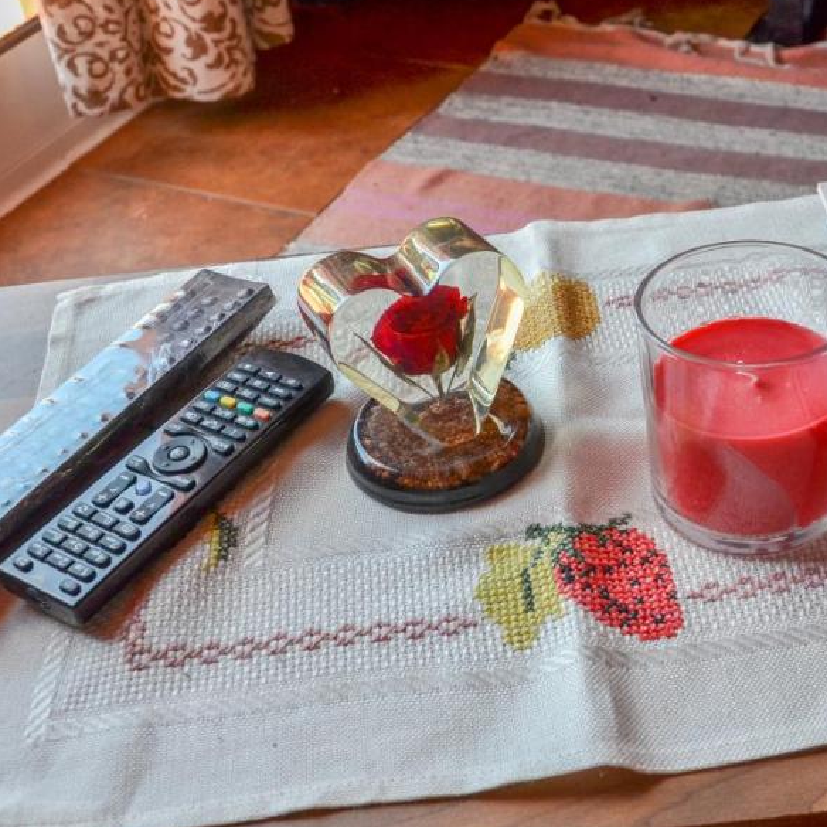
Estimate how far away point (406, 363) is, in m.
0.655
